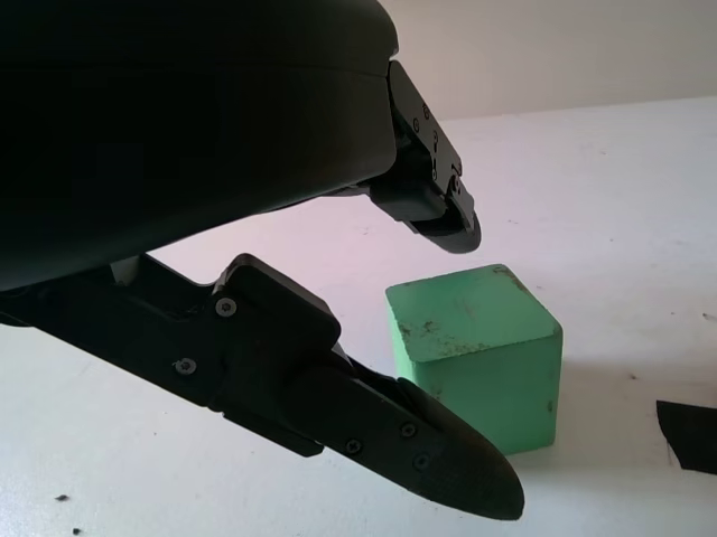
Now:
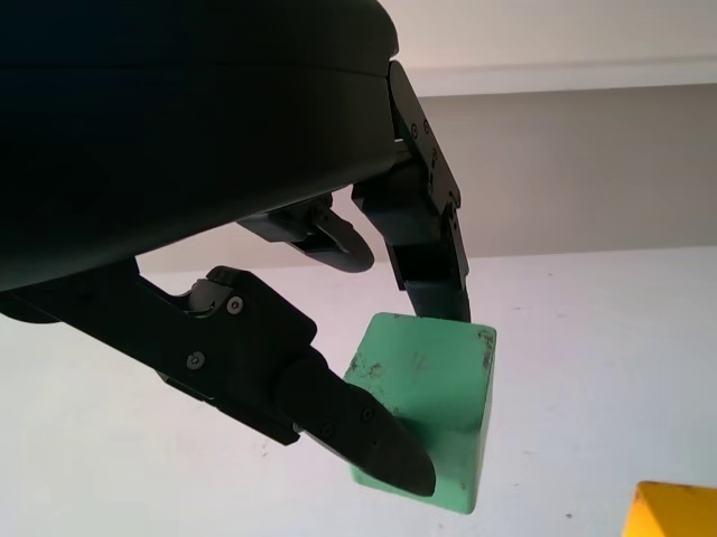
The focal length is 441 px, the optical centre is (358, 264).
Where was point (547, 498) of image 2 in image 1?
[700, 295]
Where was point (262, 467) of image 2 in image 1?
[363, 240]
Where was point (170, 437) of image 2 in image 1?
[289, 217]
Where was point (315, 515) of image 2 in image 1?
[402, 275]
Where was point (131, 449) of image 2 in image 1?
[256, 221]
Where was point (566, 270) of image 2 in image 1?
out of view
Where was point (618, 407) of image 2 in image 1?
out of view
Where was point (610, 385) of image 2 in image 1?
out of view
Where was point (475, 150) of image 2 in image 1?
out of view
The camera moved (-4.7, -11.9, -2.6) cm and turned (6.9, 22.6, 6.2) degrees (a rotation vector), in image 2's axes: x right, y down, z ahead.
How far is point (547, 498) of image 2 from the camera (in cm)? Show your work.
Same point in image 1: (700, 295)
Lens distortion: small
Corrected for the turn = (700, 295) rotated by (-6.9, -22.6, -6.2) degrees = (483, 316)
Parallax in y = 316 - 498 = -182 px
Pixels from centre = 316 - 264 = 52 px
Depth = (focal length × move down - pixels from centre × move ahead) / parallax = (441 × (-11.9) - 52 × (-2.6)) / (-182) = (-5247.9 - (-135.2)) / (-182) = -5112.7 / (-182) = 28.1 cm
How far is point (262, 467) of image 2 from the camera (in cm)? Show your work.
Same point in image 1: (363, 240)
Lens distortion: small
Corrected for the turn = (363, 240) rotated by (-6.9, -22.6, -6.2) degrees = (180, 304)
Parallax in y = 304 - 467 = -163 px
Pixels from centre = 304 - 264 = 40 px
Depth = (focal length × move down - pixels from centre × move ahead) / parallax = (441 × (-11.9) - 40 × (-2.6)) / (-163) = (-5247.9 - (-104)) / (-163) = -5143.9 / (-163) = 31.6 cm
